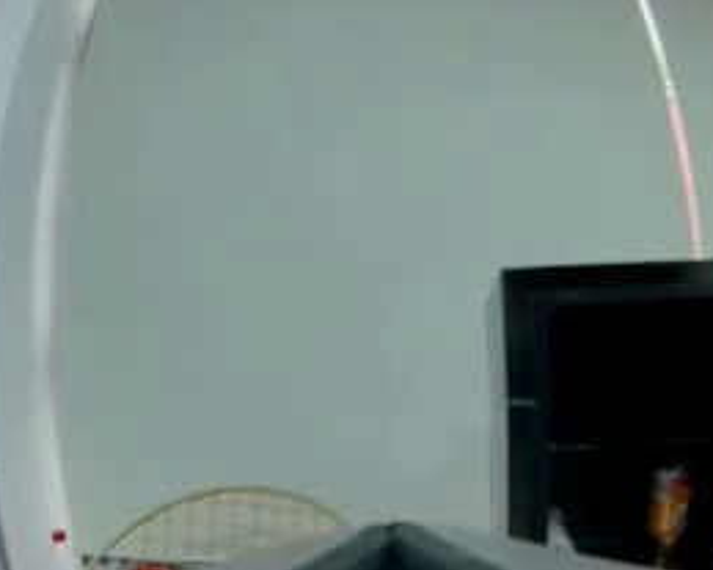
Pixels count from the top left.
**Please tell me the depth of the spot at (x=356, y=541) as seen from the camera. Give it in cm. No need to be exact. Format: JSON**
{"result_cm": 10}

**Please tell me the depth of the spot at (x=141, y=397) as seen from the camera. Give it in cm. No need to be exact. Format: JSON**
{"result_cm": 87}

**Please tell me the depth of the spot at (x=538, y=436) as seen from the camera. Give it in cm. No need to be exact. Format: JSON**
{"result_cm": 30}

